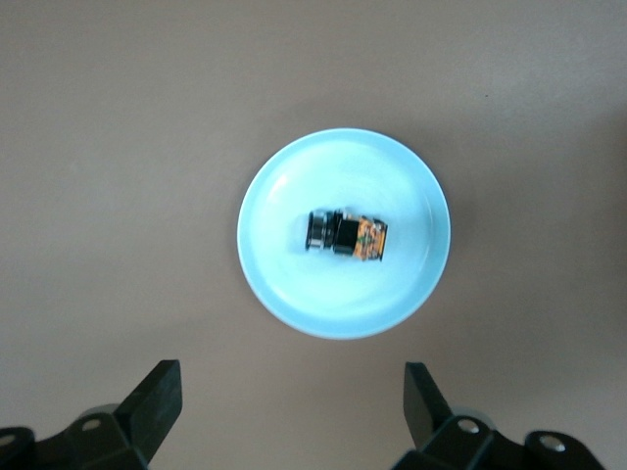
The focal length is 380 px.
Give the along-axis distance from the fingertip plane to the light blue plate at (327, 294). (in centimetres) Roughly 19.1 centimetres
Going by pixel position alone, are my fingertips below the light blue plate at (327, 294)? Yep
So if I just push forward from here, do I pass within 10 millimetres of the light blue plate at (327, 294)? Nope
